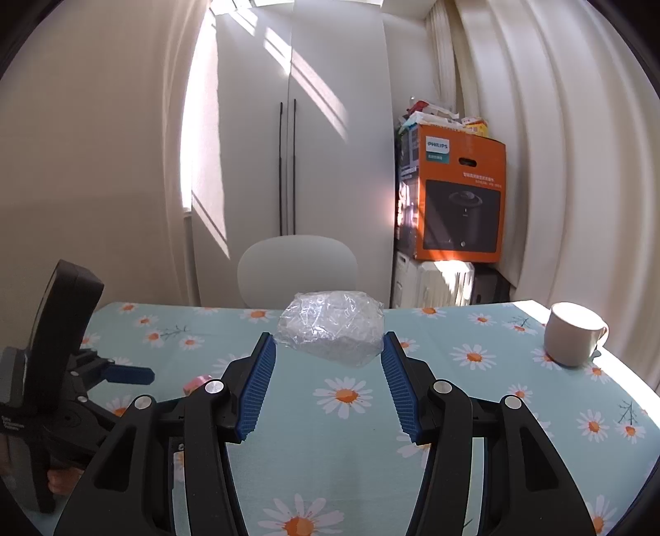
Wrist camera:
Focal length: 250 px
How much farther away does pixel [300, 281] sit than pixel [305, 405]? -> ~573 mm
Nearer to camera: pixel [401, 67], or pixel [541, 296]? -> Pixel [541, 296]
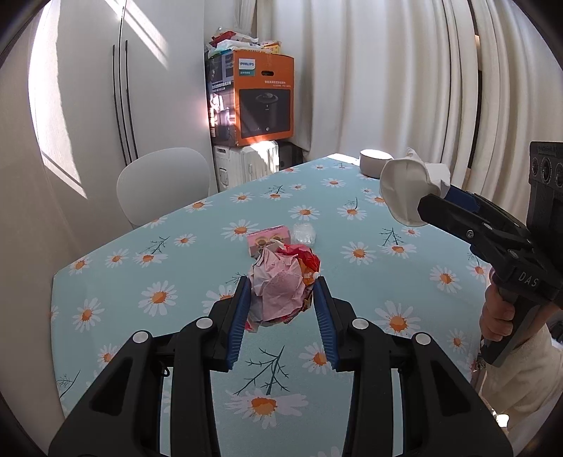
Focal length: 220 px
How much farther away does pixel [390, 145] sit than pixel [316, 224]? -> ~523 mm
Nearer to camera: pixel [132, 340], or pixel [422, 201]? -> Pixel [132, 340]
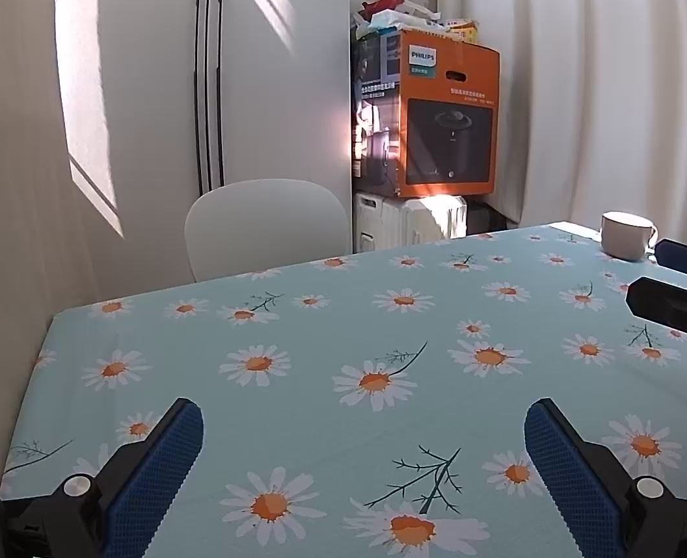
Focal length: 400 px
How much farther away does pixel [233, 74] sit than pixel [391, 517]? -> ~891 mm
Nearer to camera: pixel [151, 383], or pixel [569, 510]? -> Pixel [569, 510]
